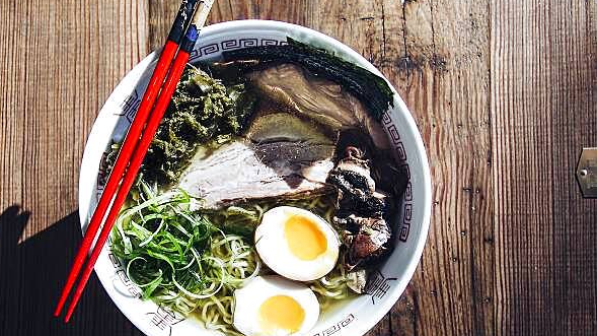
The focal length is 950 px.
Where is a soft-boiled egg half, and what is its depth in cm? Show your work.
Location: (275, 308)
Endpoints: (235, 308), (318, 308)
Apparent span = 318 − 235 = 83 px
True span ≈ 5.2 cm
Depth = focal length × true span ÷ apparent span = 950 × 5.2 ÷ 83 = 59.5 cm
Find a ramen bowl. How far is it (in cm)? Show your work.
Location: (331, 319)
Endpoints: (116, 87), (374, 325)
Apparent span = √((374 − 116)² + (325 − 87)²) = 351 px
True span ≈ 20.6 cm
Depth = focal length × true span ÷ apparent span = 950 × 20.6 ÷ 351 = 55.8 cm
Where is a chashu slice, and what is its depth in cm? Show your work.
Location: (262, 170)
Endpoints: (178, 184), (332, 155)
Apparent span = √((332 − 178)² + (184 − 155)²) = 157 px
True span ≈ 10.1 cm
Depth = focal length × true span ÷ apparent span = 950 × 10.1 ÷ 157 = 61.1 cm
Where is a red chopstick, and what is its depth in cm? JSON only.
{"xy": [139, 149], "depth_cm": 55.9}
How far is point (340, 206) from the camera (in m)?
0.600
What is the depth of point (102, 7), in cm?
67.8
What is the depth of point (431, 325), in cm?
66.9
